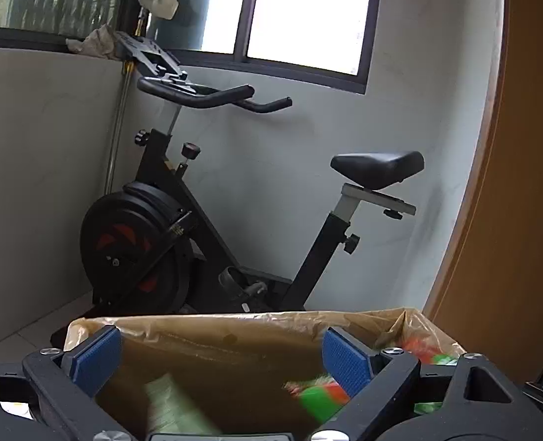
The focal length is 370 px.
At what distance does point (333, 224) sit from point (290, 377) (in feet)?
2.336

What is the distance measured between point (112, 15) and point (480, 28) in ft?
4.605

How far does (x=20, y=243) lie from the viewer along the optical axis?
3.206 ft

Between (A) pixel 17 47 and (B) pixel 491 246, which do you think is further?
(A) pixel 17 47

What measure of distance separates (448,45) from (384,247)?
2.256 feet

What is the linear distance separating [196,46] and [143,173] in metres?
0.654

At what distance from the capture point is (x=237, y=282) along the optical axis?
91.3 cm

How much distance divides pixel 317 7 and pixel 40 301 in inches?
58.42

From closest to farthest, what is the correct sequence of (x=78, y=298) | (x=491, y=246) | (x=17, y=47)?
(x=491, y=246) → (x=17, y=47) → (x=78, y=298)

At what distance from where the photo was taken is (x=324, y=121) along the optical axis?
113.1 centimetres

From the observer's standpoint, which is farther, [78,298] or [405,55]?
[78,298]

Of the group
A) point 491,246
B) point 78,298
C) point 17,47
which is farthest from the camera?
point 78,298

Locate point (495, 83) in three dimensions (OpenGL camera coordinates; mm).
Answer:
(379, 228, -490)

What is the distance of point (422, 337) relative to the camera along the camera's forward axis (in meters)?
0.251

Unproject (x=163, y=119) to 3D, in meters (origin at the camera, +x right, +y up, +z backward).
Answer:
(-0.311, 0.302, -1.007)

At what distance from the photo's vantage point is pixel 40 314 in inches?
43.97

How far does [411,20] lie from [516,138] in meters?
0.703

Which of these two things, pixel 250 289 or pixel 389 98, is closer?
pixel 250 289

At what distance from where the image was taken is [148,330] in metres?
0.208

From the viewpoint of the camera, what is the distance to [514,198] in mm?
519

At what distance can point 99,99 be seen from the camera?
3.860 feet

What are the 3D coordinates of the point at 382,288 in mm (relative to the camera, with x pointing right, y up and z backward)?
(374, -221, -1155)

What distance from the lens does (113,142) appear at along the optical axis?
1304 millimetres
